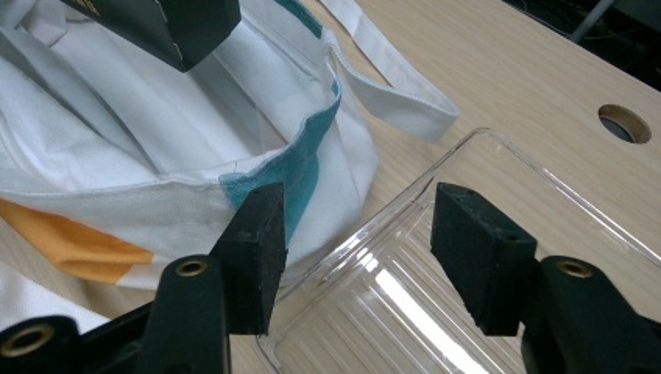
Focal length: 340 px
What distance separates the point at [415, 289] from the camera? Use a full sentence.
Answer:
From the lens, the point at [415, 289] is about 8.2 inches away.
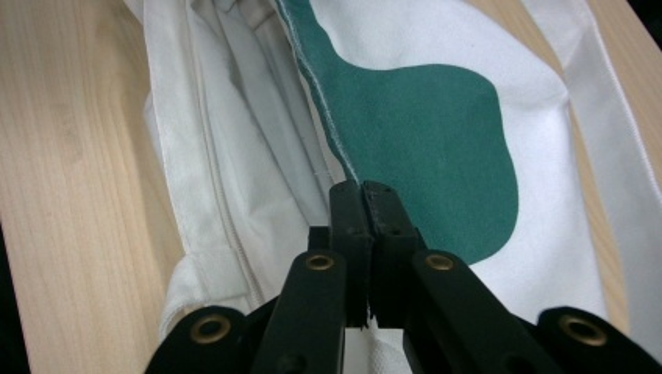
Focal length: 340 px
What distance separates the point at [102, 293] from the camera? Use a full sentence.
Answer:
From the lens, the point at [102, 293] is about 6.8 inches away.
